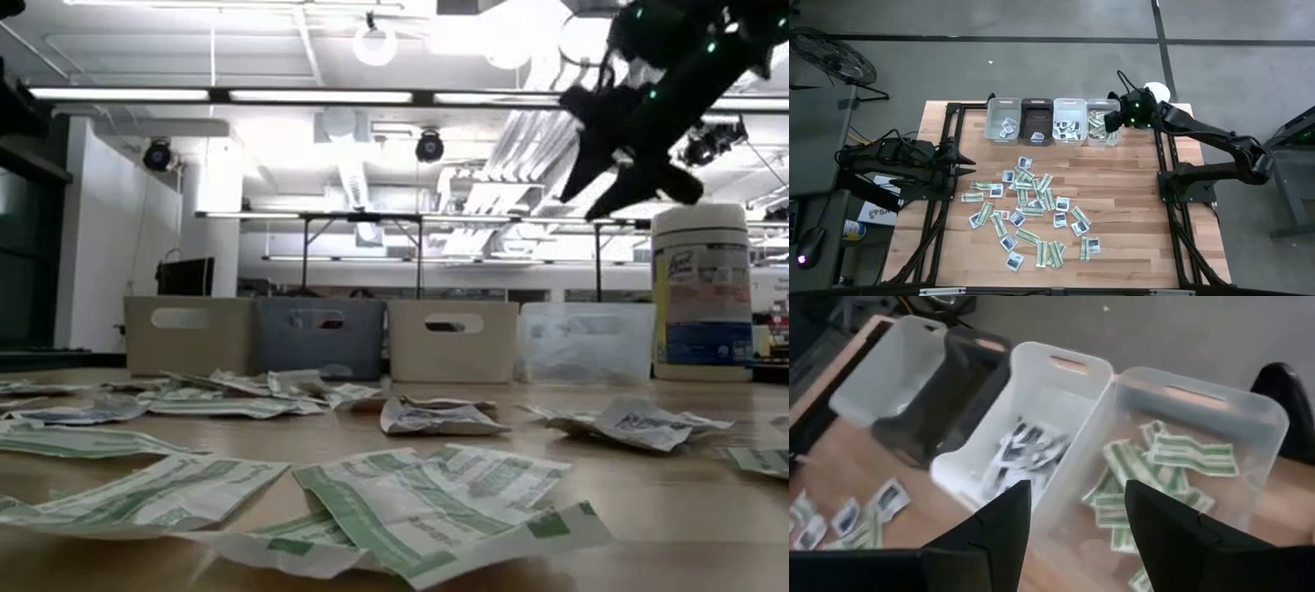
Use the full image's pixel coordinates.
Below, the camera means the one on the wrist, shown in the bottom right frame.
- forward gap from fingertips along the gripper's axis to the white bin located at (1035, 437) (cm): 22.5
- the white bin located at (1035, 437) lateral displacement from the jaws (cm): left: 3.8
